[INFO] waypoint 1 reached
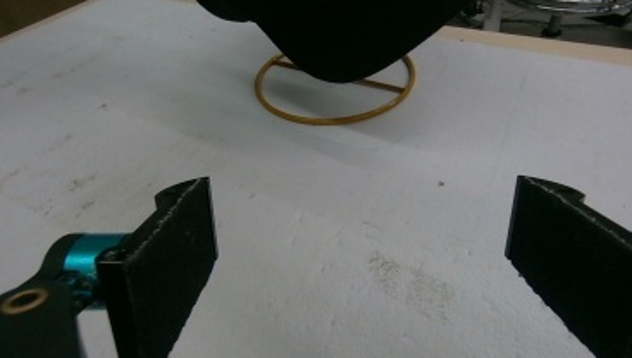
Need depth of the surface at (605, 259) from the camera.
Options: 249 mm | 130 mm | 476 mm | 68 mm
68 mm
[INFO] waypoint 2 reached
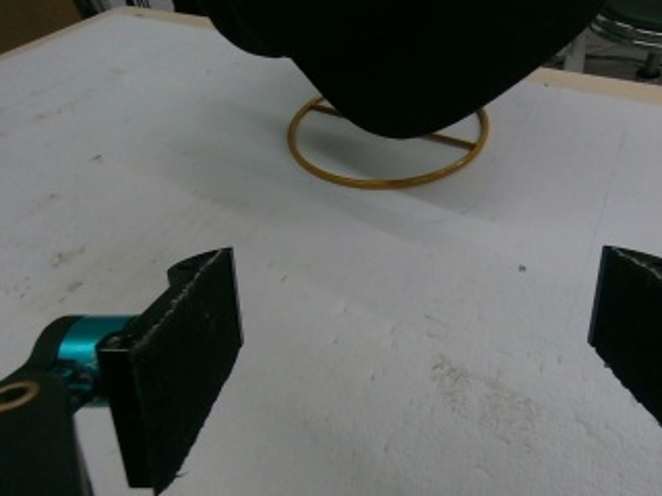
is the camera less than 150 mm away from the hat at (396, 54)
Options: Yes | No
No
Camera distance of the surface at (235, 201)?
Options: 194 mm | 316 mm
316 mm
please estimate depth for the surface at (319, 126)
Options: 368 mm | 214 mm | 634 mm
368 mm
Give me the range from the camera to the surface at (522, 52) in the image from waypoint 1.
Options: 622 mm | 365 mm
365 mm
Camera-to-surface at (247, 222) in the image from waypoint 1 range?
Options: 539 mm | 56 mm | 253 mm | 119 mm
253 mm
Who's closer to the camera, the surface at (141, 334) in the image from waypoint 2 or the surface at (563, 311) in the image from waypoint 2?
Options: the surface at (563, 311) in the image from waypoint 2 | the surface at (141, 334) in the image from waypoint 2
the surface at (141, 334) in the image from waypoint 2
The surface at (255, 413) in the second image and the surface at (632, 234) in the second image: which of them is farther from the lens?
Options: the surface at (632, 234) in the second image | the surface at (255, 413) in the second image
the surface at (632, 234) in the second image
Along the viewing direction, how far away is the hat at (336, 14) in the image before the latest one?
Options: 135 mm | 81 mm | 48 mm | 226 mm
226 mm
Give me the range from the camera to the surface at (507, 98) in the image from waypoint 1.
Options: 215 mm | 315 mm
315 mm
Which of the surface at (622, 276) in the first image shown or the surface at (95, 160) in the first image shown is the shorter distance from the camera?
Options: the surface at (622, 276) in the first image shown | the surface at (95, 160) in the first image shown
the surface at (622, 276) in the first image shown
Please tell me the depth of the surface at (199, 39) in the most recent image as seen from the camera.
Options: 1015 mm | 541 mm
541 mm
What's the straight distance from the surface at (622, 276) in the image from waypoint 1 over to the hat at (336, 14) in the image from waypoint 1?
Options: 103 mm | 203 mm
203 mm
